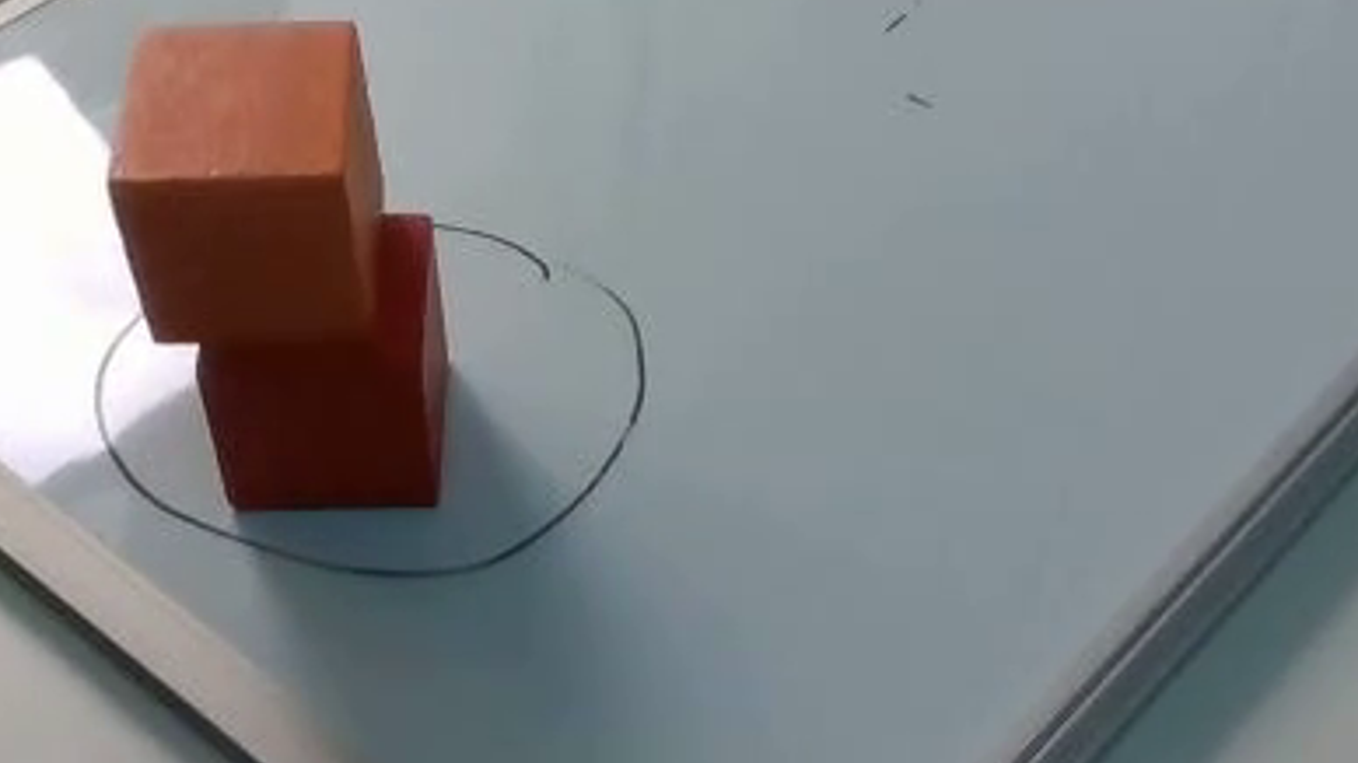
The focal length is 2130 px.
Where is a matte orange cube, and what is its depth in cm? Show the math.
Position in the image: (246, 169)
Edge pixels: (245, 26), (245, 341)
Span in pixels = 341 - 26 = 315 px
Real span ≈ 6.8 cm
Distance from the camera = focal length · real span / span in pixels = 2130 · 6.8 / 315 = 46.0 cm
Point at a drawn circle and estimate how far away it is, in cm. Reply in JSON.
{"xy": [551, 348], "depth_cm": 53.8}
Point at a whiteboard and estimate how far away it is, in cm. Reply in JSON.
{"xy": [992, 33], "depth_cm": 61.8}
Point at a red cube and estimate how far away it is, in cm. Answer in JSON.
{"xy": [323, 425], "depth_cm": 48.5}
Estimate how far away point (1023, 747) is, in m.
0.458
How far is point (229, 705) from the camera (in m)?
0.470
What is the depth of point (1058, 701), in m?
0.466
